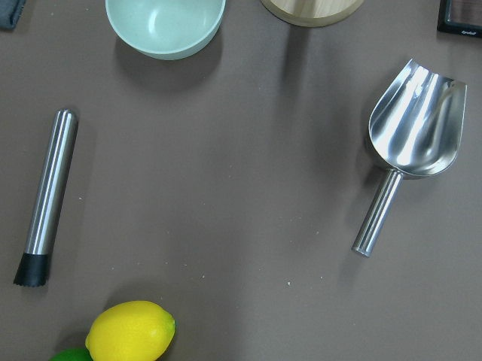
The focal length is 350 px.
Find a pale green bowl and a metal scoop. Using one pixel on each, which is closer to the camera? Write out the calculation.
Pale green bowl: at (166, 29), depth ≈ 43.2 cm
Metal scoop: at (416, 122), depth ≈ 38.6 cm
Compare the depths: 38.6 < 43.2
Closer to the camera: metal scoop
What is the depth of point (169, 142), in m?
0.421
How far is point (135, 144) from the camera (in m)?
0.422
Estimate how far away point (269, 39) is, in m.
0.431
